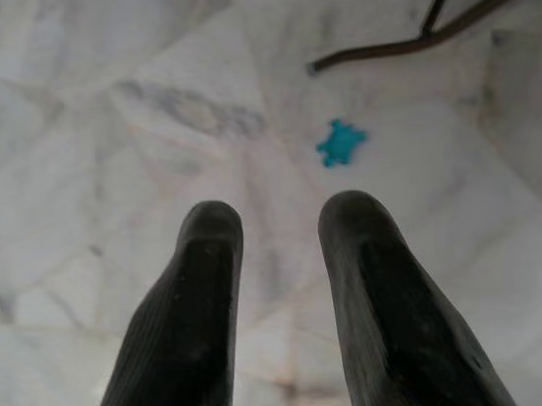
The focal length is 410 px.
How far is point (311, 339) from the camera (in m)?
0.698
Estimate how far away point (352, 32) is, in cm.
84.7
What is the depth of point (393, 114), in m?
0.805
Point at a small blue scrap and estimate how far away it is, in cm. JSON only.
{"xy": [340, 143], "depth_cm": 77.1}
